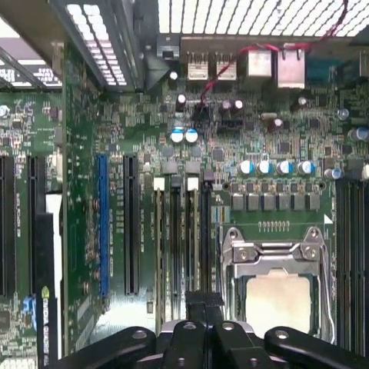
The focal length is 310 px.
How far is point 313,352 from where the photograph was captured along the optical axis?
0.094 metres

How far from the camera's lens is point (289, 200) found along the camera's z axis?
7.99 inches

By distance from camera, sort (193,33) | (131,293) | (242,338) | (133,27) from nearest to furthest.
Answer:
(242,338) → (133,27) → (193,33) → (131,293)

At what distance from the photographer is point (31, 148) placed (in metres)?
0.199

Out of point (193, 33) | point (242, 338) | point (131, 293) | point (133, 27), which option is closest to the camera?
point (242, 338)

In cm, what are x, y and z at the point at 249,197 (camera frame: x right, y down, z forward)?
(4.3, 0.9, 20.1)

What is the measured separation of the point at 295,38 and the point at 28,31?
0.138 metres

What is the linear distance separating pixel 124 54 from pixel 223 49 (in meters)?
0.065

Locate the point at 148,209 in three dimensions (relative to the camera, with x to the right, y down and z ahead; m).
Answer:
(-0.024, 0.017, 0.203)

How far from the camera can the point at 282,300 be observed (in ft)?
0.653

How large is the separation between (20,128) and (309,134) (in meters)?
0.194

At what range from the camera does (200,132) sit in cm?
20.6

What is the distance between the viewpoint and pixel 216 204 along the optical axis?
0.205 meters

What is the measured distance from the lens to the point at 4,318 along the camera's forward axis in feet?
0.641

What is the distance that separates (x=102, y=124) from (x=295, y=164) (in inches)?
5.23

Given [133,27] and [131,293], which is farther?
[131,293]

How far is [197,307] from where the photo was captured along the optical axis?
13.5 centimetres

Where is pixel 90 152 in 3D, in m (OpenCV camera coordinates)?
(-0.052, -0.018, 0.168)

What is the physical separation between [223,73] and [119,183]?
0.318 feet

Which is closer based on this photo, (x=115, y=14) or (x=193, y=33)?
(x=115, y=14)

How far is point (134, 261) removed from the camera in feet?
0.652

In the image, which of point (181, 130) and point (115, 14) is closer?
point (115, 14)
